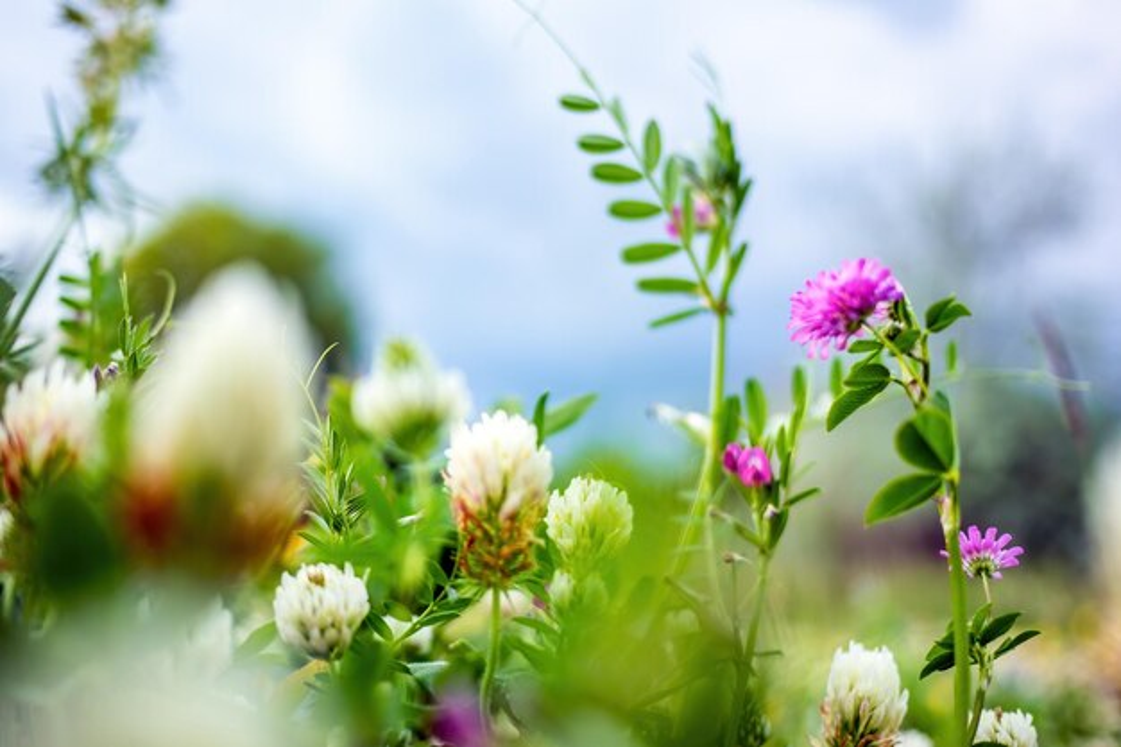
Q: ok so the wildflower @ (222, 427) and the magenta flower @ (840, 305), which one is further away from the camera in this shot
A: Given the wildflower @ (222, 427) and the magenta flower @ (840, 305), the farther one from the lens is the magenta flower.
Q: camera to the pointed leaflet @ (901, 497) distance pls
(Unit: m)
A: Along the camera's viewing axis, the pointed leaflet @ (901, 497) is 0.254 metres out.
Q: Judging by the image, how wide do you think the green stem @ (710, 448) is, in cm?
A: A grasp on the green stem @ (710, 448) requires a jaw opening of about 0.3 centimetres.
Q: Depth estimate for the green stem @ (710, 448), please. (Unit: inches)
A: The green stem @ (710, 448) lies at roughly 13.4 inches from the camera.
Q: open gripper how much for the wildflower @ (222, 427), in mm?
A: The width of the wildflower @ (222, 427) is 18 millimetres.
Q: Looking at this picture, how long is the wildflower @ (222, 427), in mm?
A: Based on the photo, the length of the wildflower @ (222, 427) is estimated at 31 millimetres.
